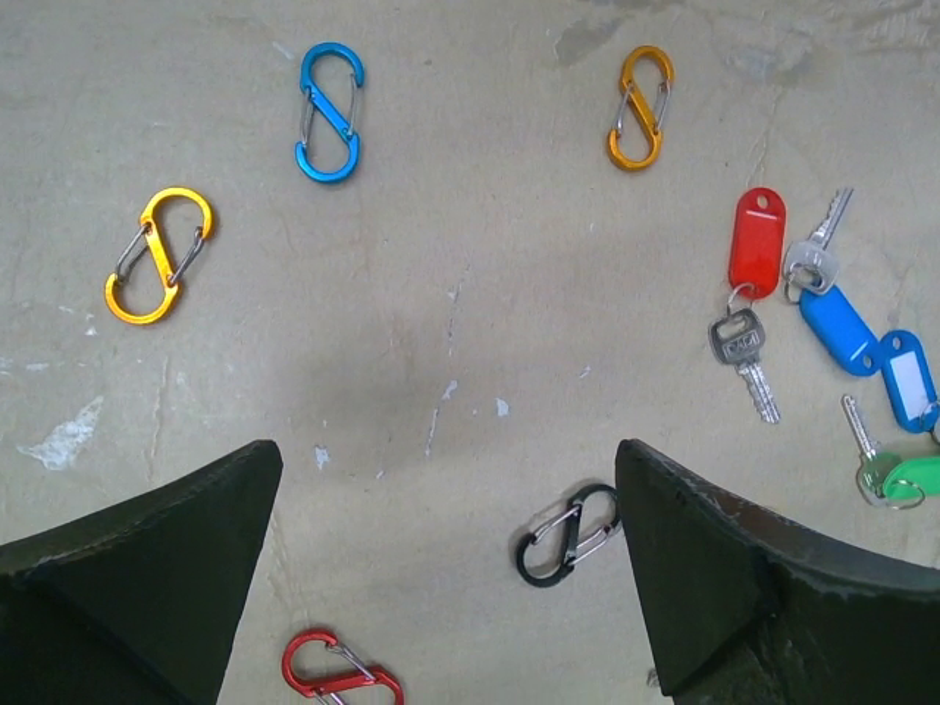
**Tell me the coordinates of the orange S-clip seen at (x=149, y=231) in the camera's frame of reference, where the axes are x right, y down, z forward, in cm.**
(-11.5, -4.4, 19.9)

